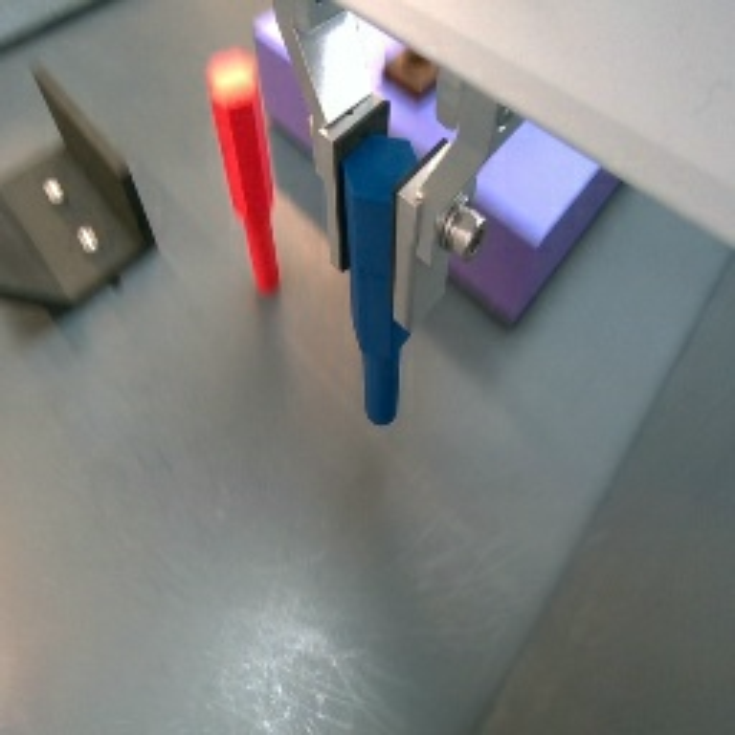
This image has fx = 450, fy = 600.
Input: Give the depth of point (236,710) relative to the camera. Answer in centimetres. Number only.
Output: 18.1
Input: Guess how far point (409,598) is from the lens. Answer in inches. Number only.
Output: 7.9
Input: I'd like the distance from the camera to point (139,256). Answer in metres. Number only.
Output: 0.286
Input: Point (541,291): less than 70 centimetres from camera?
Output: Yes.
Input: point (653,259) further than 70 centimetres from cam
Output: No.
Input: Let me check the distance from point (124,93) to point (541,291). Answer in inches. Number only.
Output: 13.8
